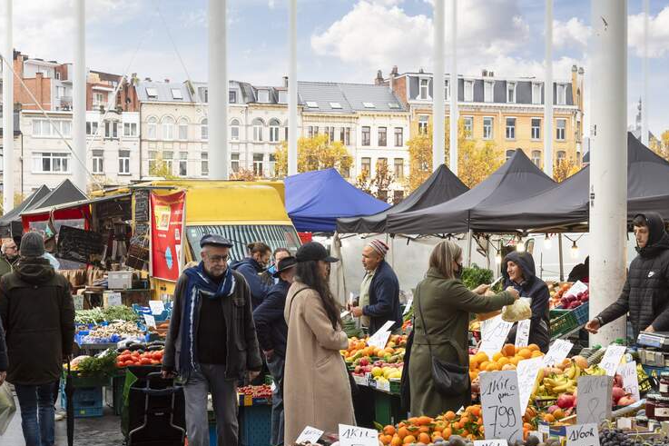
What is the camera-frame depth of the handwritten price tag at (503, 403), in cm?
587.1
